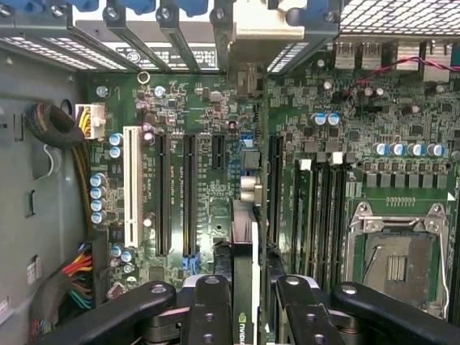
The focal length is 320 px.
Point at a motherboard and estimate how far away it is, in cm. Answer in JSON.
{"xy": [363, 160], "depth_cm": 23.3}
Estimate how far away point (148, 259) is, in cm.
24.0
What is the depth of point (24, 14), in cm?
11.7
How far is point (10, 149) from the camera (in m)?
0.16
